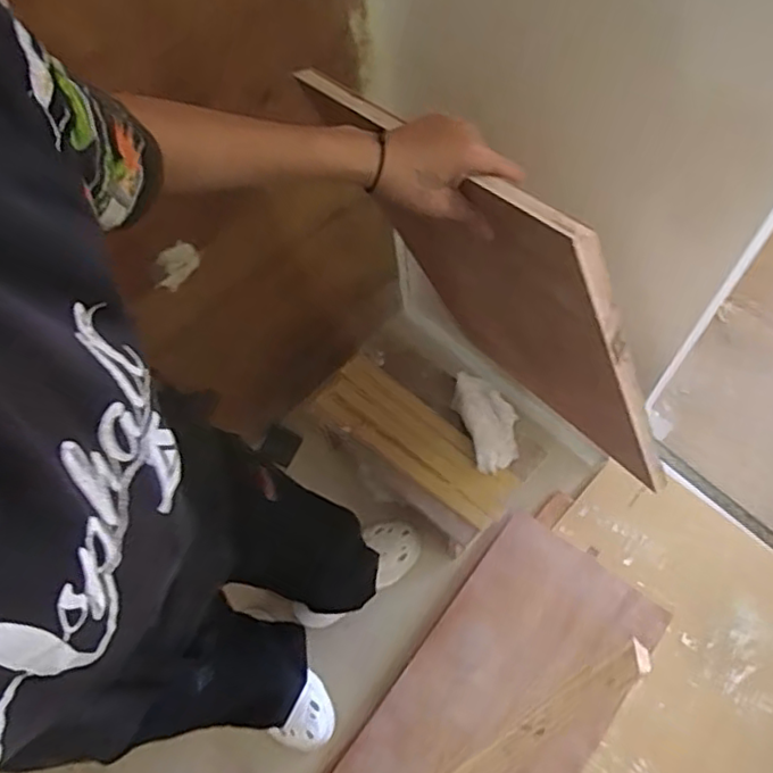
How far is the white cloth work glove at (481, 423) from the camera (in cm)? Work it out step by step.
Opposite edges: (463, 372), (503, 470)
Real size ≈ 19.3 cm
Apparent size = sqrt((503 - 463)^2 + (470 - 372)^2) = 106 px
Focal length ≈ 700 px
Depth = focal length * real size / apparent size = 700 * 19.3 / 106 = 127.5 cm
